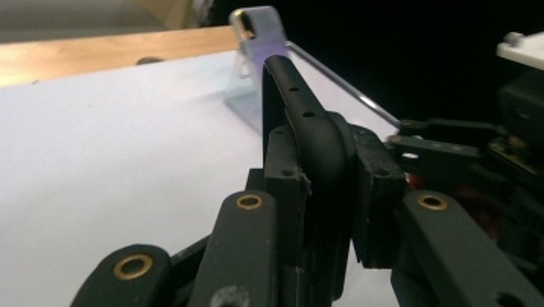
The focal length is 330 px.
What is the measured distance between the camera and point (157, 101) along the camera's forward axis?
36.4 centimetres

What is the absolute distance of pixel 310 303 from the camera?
9.8 centimetres

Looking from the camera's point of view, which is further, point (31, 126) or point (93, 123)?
point (93, 123)

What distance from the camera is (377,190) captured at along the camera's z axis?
77 mm

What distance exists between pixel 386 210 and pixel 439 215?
1.3 cm

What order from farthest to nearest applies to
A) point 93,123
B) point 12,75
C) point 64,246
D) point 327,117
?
point 12,75 → point 93,123 → point 64,246 → point 327,117

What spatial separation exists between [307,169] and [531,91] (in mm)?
129

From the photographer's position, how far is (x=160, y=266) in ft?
0.202

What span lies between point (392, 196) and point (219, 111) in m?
0.330

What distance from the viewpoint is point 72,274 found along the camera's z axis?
21.4 cm

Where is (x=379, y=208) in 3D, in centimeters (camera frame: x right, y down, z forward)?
(2.6, 1.3, 7.8)

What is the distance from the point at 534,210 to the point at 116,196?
266 millimetres

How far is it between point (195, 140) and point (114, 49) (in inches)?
8.39

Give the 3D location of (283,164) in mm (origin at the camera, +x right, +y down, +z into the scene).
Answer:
(3, 3, 86)

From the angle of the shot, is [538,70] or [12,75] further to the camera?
[12,75]

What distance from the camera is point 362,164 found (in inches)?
3.29

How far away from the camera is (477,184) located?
165mm

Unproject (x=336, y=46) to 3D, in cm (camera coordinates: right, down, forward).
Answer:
(16.0, -26.6, 80.3)

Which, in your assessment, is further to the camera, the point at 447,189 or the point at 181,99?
the point at 181,99

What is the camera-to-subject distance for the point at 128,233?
0.246 metres

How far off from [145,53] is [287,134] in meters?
0.421

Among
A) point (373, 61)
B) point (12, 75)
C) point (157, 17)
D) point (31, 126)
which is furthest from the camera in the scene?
point (157, 17)

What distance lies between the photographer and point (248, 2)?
1124mm
